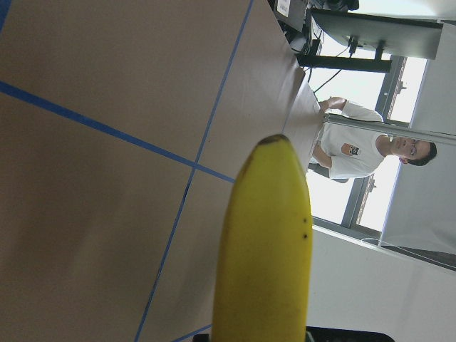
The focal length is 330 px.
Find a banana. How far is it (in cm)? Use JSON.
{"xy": [265, 252], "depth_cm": 12.7}
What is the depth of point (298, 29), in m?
1.02
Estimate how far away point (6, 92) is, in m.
0.33
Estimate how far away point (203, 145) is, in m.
0.66
